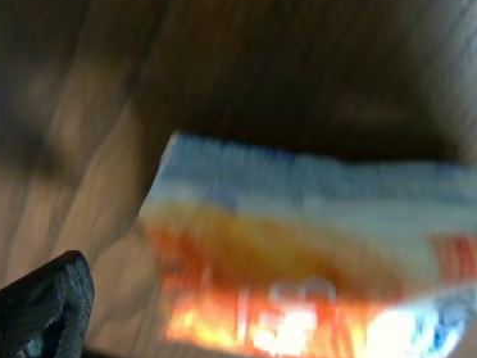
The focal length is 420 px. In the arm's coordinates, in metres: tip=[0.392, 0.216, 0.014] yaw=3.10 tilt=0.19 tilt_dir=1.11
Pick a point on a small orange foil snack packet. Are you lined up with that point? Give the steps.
Small orange foil snack packet: at (308, 234)
Going straight down, the gripper lands at: (290, 280)
Offset right in the picture ≈ 0.003 m
Offset up in the picture ≈ 0.017 m
Picture right, in the arm's axes = (cos(yaw), sin(yaw)) = (cos(3.10), sin(3.10)) = (-0.999, 0.042)
Picture up, in the arm's axes = (-sin(yaw), cos(yaw)) = (-0.042, -0.999)
Move = offset right × picture right + offset up × picture up = 0.003 × (-0.999, 0.042) + 0.017 × (-0.042, -0.999) = (-0.004, -0.017) m
Target = tip + move = (0.392, 0.216) + (-0.004, -0.017) = (0.388, 0.199) m
Distance to move = √((-0.004)² + (-0.017)²) = 0.017 m
Lined up (within 0.02 m)? 0.017 < 0.02, so yes
